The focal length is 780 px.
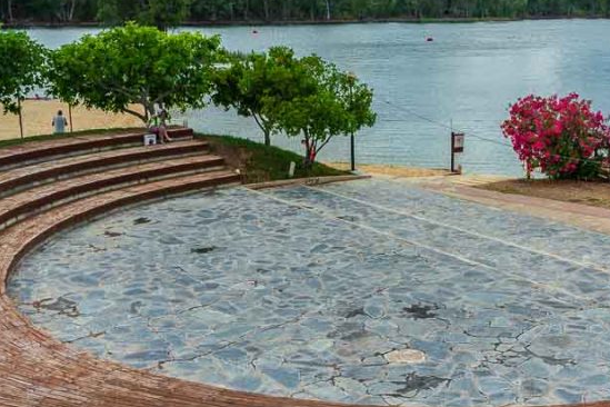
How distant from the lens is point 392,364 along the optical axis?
9.31 m

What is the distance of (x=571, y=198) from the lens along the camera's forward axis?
2094cm

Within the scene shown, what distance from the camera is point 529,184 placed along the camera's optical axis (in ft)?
76.9

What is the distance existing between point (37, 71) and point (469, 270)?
17.3 m

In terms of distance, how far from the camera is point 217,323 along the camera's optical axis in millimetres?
10858

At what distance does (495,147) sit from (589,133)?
12.2 m

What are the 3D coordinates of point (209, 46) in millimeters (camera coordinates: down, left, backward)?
(-4940, 2968, -24613)

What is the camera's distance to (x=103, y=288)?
12443 mm

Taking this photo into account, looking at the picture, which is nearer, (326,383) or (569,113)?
(326,383)

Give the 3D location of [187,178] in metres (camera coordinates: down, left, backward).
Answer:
(-0.66, 2.96, -20.30)

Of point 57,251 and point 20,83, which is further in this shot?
point 20,83

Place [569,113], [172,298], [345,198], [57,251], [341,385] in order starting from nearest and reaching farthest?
[341,385]
[172,298]
[57,251]
[345,198]
[569,113]

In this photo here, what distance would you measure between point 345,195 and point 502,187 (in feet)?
19.0

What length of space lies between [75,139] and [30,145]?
1211 millimetres

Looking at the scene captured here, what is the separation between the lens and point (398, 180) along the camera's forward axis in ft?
74.3

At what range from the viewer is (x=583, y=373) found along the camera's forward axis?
348 inches

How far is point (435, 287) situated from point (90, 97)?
51.1 ft

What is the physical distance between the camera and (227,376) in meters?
9.14

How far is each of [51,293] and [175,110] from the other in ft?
137

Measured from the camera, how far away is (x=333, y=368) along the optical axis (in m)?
9.23

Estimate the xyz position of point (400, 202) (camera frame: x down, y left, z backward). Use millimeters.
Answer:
(-14, -2317, -18728)

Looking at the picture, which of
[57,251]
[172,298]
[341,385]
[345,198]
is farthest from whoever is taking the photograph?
[345,198]

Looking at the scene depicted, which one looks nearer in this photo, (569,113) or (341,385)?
(341,385)
